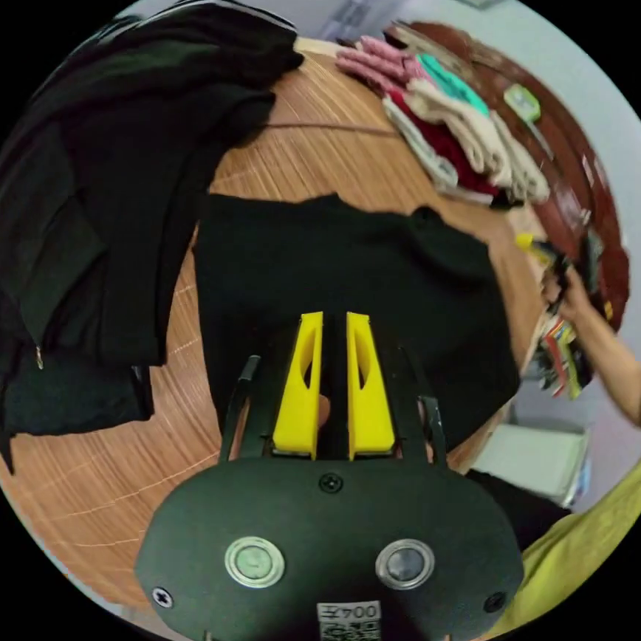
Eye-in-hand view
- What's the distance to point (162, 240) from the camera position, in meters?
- Around 0.143 m.
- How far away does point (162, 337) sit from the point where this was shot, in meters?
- Around 0.150 m.
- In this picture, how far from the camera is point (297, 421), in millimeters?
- Around 67 mm.
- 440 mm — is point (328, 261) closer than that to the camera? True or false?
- True.
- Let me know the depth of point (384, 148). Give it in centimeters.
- Around 28.6 cm.
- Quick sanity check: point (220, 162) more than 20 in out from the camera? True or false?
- False.
